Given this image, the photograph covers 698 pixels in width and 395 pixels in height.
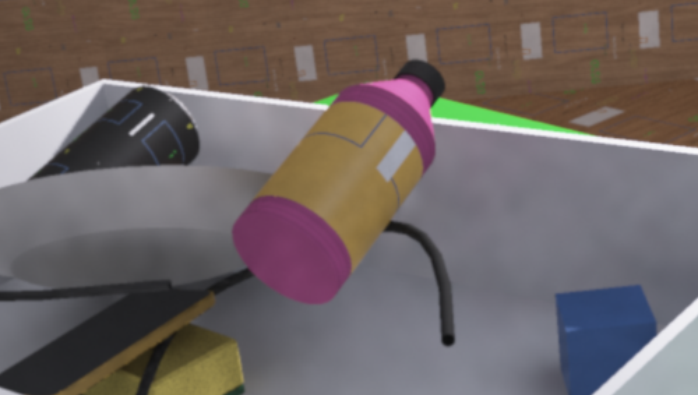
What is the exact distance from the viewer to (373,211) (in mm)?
825

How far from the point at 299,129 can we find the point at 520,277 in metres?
0.195

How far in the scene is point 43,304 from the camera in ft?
3.494

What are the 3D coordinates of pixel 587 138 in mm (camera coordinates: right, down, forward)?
(146, -36, 909)

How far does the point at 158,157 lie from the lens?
0.993m

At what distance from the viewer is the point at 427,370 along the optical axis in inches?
35.54

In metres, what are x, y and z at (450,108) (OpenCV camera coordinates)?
(0.094, -0.083, 1.379)

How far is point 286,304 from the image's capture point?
39.95 inches

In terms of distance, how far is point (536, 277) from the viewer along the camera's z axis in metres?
0.969

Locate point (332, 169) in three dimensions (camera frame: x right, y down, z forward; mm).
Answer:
(-9, -16, 819)

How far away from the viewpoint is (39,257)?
918mm

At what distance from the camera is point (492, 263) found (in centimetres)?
98.8

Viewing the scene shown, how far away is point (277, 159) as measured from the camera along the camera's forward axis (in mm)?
1078
